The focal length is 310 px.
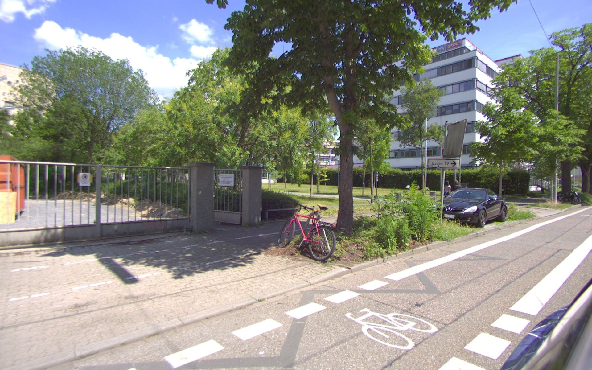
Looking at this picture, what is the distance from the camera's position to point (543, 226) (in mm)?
10918

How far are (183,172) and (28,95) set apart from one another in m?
27.5

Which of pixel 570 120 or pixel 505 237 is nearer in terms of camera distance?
pixel 505 237

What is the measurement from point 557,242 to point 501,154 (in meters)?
7.70

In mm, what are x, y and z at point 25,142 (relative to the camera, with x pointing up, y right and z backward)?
(4495, -32300, -37125)

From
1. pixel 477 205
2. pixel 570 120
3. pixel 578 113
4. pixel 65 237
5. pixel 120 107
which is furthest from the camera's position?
pixel 120 107

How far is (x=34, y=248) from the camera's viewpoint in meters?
6.46

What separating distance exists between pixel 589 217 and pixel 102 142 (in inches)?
1472

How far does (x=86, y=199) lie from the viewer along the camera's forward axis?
97.6ft

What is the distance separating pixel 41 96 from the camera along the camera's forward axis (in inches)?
1069

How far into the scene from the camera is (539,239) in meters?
8.37

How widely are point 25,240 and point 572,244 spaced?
1274 cm

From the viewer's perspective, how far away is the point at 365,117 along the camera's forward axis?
8709 mm

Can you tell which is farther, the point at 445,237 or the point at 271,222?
the point at 271,222

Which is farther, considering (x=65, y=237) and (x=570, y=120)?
(x=570, y=120)

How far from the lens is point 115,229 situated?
25.4 feet

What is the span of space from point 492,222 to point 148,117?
21056 mm

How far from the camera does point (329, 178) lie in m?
51.7

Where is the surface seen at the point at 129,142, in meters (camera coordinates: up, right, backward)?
(2.91, -12.67, -23.85)

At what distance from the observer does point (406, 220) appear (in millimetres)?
6957

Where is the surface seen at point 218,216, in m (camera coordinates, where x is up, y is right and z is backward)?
(-1.18, -2.56, -10.63)

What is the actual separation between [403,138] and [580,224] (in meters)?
13.5

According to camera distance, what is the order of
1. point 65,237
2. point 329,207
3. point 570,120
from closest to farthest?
point 329,207 < point 65,237 < point 570,120
